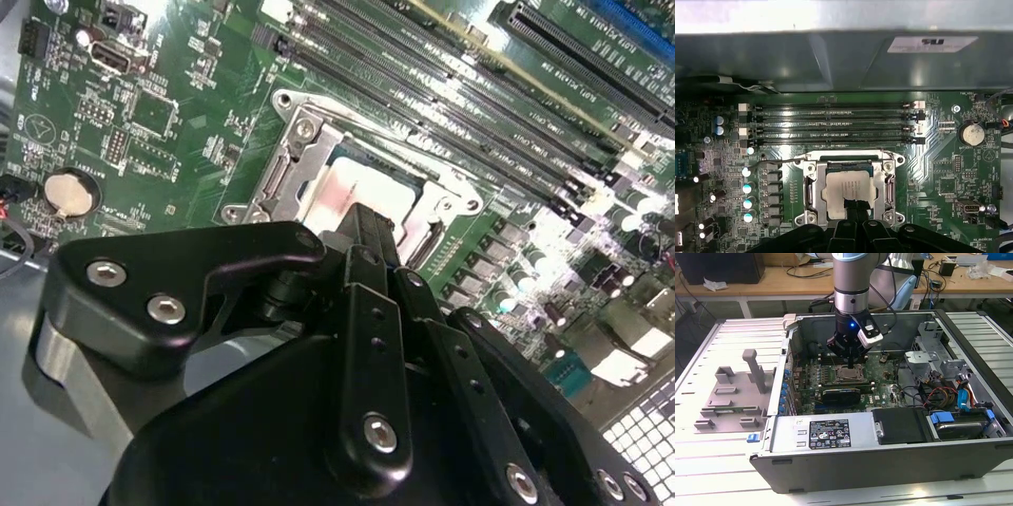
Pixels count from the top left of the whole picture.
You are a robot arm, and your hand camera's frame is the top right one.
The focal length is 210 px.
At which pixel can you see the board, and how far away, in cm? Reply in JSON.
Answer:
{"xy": [939, 168], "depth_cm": 19.6}

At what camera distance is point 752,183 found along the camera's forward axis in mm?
193

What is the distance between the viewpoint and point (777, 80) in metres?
0.155

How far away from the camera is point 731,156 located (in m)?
0.194

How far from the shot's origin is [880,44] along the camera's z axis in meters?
0.081

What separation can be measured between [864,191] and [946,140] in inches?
3.55

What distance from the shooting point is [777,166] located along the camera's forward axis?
191 mm

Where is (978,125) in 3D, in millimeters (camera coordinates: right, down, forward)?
(123, -4, 189)

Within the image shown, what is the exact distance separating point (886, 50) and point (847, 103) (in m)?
0.106

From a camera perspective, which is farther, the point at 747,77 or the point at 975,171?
the point at 975,171

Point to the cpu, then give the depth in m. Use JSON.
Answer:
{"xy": [849, 188], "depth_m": 0.188}

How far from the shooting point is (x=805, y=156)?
7.58 inches

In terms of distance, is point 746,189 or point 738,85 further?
point 746,189

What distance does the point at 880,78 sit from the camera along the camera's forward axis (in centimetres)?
14.1

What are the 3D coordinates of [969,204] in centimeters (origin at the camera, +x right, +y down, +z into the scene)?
(11.4, 6.8, 18.7)

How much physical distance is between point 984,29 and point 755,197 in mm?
207

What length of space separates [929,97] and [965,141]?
0.052m

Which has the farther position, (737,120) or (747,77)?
(737,120)

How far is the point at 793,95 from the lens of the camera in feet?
0.627
